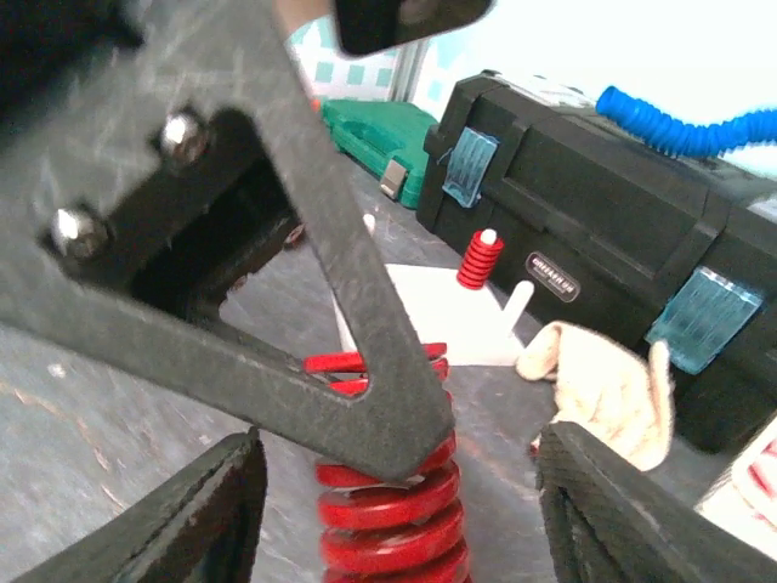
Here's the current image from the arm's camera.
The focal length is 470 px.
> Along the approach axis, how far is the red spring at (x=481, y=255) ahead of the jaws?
That'd be 338 millimetres.
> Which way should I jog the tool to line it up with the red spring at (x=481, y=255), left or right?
Right.
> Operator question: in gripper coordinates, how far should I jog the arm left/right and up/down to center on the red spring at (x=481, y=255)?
Move the gripper 82 millimetres right and 98 millimetres down.
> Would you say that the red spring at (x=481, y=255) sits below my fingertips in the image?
No.
